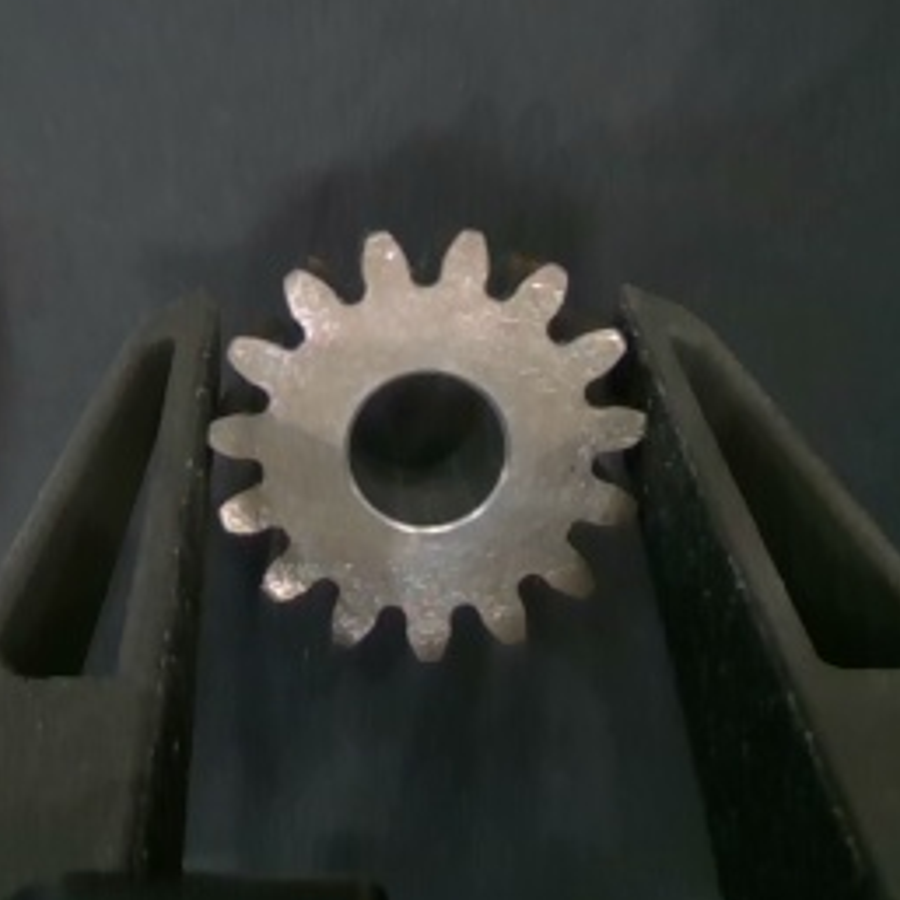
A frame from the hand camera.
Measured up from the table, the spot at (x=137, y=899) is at 103 millimeters.
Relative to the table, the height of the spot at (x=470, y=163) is 0 millimeters.
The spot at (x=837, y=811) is 92 millimeters above the table.
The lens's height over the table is 158 millimeters.
